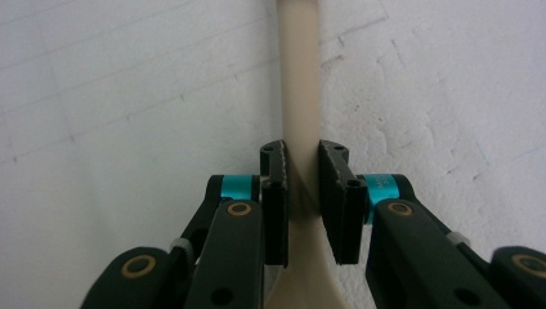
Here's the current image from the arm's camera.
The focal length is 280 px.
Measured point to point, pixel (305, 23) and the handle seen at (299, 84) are 25mm apart.
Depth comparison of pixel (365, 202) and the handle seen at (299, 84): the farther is the handle seen at (299, 84).
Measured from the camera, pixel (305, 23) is 105mm away.
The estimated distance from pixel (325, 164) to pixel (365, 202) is 20mm.
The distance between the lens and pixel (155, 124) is 115mm.
